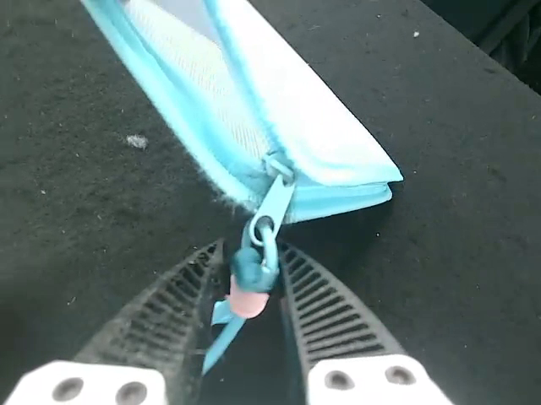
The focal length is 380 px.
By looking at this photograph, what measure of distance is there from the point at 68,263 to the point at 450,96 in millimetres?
324

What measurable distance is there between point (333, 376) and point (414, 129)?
274 millimetres

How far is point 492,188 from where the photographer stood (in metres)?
0.294

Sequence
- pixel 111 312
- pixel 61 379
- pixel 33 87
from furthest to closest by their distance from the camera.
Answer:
1. pixel 33 87
2. pixel 111 312
3. pixel 61 379

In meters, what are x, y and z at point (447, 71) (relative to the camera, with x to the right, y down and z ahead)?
(0.167, -0.117, 0.353)

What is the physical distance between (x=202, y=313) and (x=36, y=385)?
0.039 meters

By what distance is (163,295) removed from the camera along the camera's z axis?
10.1 cm

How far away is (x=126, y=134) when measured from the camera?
10.67 inches

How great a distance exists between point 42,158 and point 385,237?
0.770 ft

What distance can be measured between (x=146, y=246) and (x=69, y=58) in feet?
0.564

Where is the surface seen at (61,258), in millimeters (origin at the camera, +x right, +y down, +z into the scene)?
(-118, 35, 223)

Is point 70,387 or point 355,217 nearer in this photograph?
point 70,387

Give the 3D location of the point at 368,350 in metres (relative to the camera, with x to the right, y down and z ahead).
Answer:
(0.023, 0.034, 0.085)

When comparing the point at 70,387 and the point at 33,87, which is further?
the point at 33,87

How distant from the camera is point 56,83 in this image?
0.935 ft

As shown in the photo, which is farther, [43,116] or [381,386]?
[43,116]

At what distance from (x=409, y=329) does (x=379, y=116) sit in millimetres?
167

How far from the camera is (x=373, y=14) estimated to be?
38.1cm

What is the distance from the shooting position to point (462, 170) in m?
0.299

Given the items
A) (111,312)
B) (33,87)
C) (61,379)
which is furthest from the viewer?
(33,87)

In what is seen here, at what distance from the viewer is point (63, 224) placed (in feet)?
0.766

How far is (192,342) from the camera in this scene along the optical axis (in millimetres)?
90

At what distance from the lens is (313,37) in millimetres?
352
